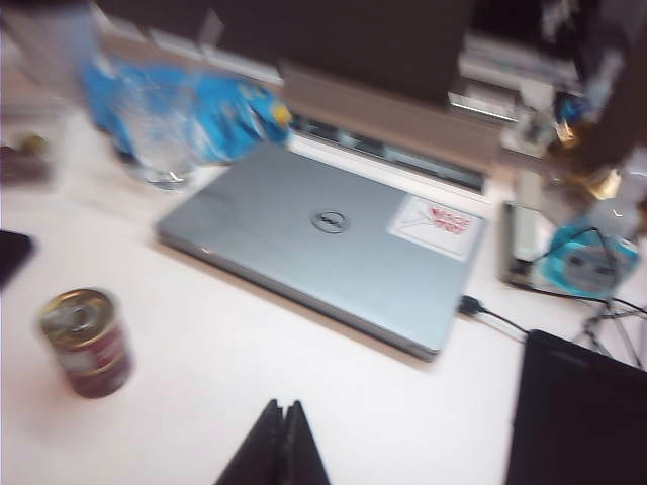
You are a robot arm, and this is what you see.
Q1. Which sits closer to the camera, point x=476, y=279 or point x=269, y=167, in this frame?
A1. point x=476, y=279

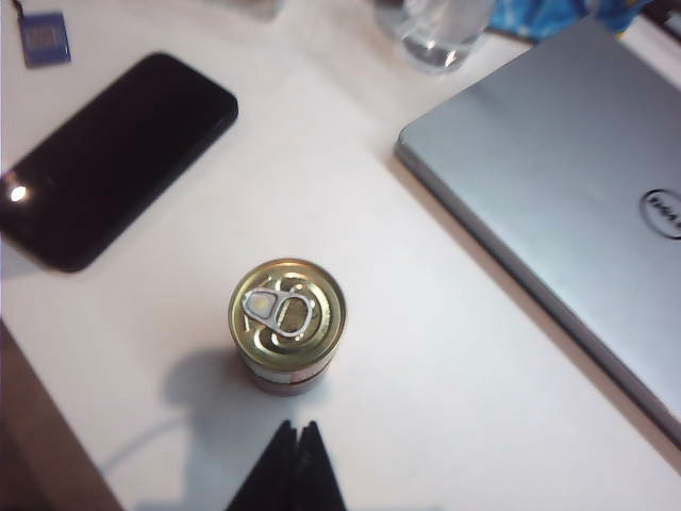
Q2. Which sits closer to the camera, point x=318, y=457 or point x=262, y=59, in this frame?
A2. point x=318, y=457

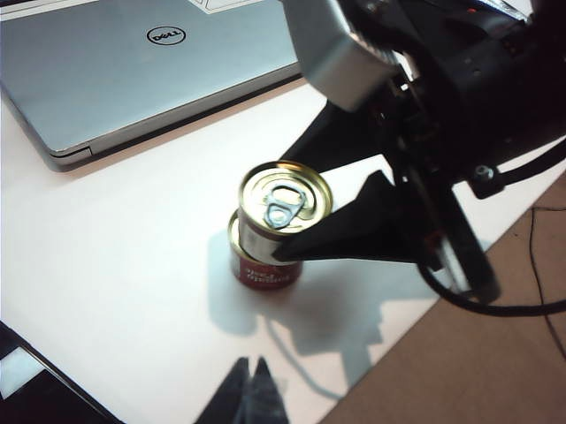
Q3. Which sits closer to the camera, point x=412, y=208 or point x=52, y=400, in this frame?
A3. point x=412, y=208

